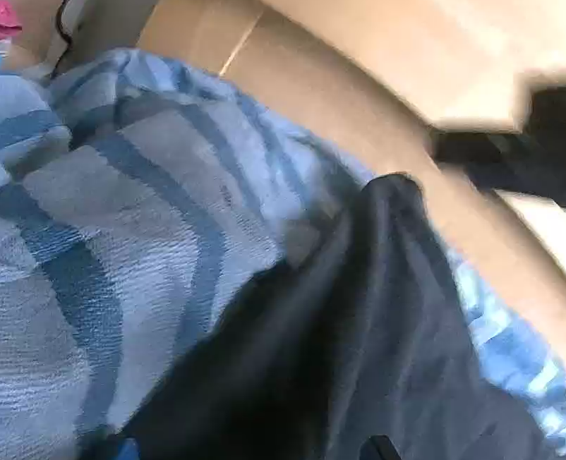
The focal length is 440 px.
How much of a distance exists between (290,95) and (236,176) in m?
0.146

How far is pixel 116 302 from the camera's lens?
0.363ft

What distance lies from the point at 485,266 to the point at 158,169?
0.270 metres

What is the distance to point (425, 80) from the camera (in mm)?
259

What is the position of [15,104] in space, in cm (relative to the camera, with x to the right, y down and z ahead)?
(-11.3, -6.1, 16.4)

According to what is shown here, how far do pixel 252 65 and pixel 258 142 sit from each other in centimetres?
11.6

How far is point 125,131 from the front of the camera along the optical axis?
160 mm

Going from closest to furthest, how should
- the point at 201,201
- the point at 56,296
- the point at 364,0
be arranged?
the point at 56,296
the point at 201,201
the point at 364,0

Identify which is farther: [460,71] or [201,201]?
[460,71]

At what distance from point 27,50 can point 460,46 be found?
0.361 meters

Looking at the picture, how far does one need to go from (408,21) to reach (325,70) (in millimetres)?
66

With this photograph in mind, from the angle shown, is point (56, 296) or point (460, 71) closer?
point (56, 296)

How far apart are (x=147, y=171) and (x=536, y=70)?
240mm

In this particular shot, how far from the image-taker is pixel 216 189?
15.8 cm

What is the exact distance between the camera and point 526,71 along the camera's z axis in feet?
0.781

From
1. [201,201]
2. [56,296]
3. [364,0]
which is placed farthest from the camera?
[364,0]

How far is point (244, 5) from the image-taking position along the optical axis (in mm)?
266

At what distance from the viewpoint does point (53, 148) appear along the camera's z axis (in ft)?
0.538

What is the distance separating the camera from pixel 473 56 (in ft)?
0.799

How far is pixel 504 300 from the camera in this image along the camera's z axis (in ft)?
1.111

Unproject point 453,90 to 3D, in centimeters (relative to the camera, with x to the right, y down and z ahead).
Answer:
(10.7, -9.2, 25.8)

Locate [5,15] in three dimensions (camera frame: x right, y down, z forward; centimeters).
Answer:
(-24.9, -22.2, 32.5)
